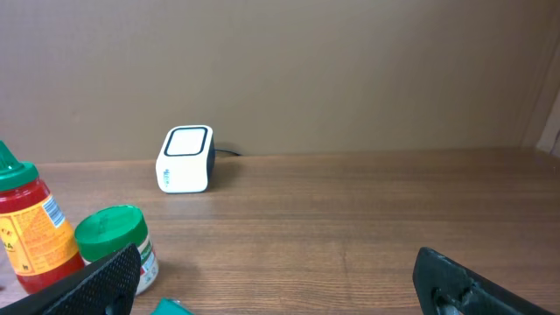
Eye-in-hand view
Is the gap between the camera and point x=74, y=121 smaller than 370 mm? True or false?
False

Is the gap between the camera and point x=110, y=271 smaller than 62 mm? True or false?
False

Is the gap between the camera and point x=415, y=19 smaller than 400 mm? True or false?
False

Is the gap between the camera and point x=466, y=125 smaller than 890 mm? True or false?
True

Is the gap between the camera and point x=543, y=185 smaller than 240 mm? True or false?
False

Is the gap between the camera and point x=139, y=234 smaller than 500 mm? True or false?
True

